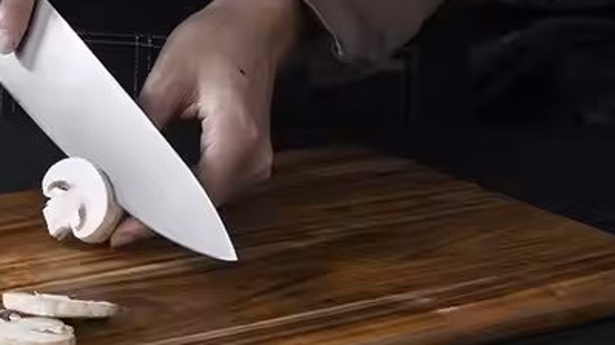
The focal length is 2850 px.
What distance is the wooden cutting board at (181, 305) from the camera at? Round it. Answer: Approximately 153 centimetres
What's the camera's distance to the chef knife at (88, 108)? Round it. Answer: Approximately 167 centimetres
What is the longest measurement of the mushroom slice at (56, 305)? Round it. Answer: Approximately 6 centimetres
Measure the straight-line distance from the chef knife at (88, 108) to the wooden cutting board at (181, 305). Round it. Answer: Approximately 18 centimetres
